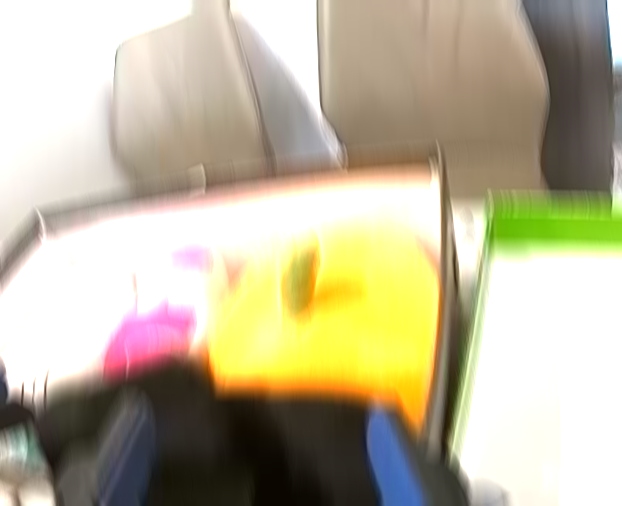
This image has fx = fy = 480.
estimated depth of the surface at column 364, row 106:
95 cm
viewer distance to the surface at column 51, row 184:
103 cm
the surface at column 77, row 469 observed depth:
8 cm
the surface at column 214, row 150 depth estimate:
115 cm
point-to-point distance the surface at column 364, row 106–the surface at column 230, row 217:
72 cm
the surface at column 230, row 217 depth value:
31 cm
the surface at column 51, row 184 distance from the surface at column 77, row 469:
113 cm
